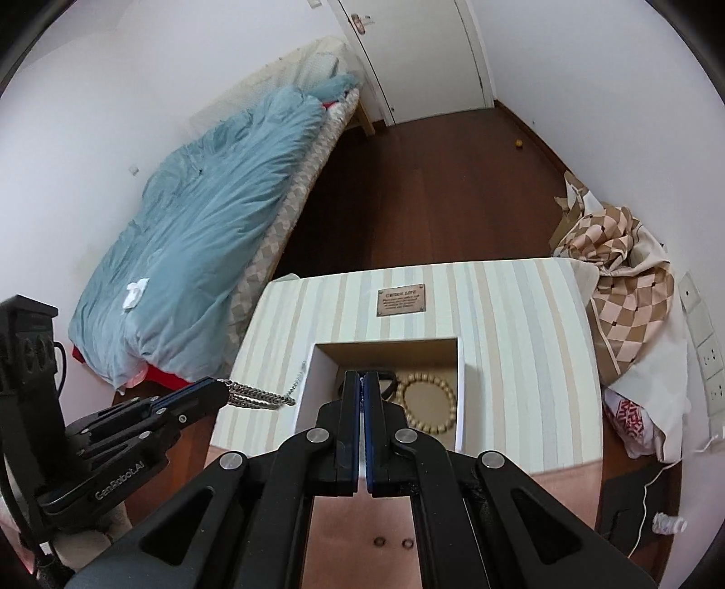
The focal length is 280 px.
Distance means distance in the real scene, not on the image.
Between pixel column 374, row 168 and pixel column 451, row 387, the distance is 1.599 meters.
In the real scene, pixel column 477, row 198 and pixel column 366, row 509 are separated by 1.248 meters, point to point.
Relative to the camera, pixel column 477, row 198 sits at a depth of 1.125 meters.
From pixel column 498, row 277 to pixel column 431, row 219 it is 0.862 meters.
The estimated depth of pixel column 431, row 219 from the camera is 1.155 meters.
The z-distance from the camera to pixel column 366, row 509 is 0.268 meters.
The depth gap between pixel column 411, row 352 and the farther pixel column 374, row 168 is 1.273 meters.
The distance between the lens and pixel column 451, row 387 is 0.314 meters.
